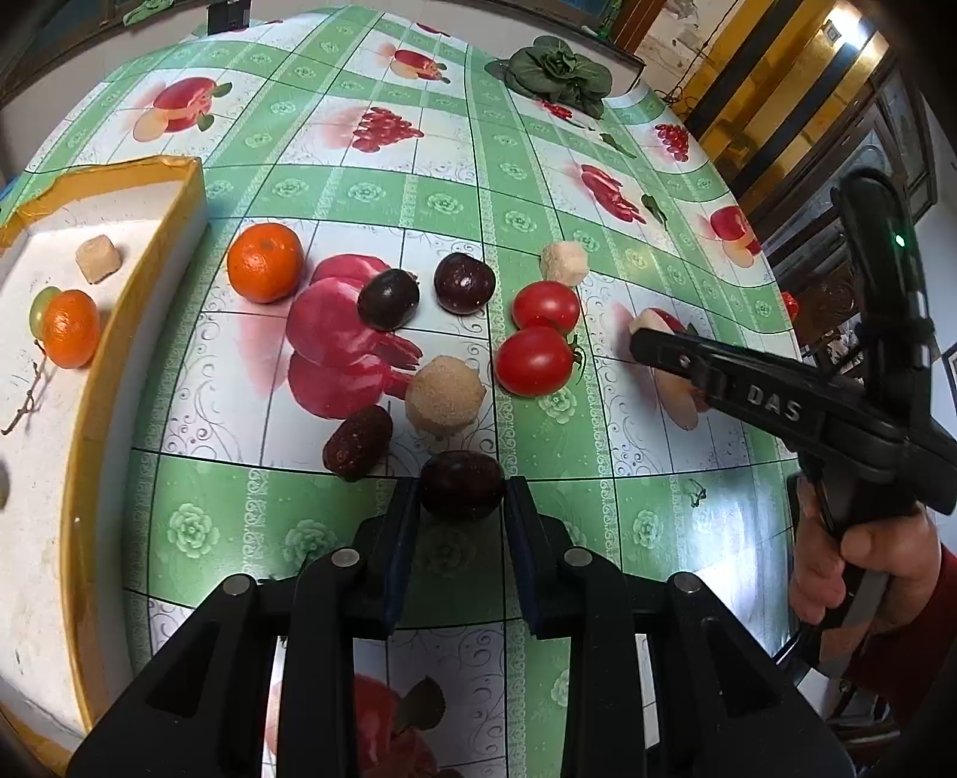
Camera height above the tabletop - 5.5 inches
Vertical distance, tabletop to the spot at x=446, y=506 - 1.0 inches
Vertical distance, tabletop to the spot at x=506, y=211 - 0.0 inches
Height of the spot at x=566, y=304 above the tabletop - 1.0 inches
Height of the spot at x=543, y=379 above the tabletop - 0.8 inches
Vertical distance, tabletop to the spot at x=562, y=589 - 2.6 inches
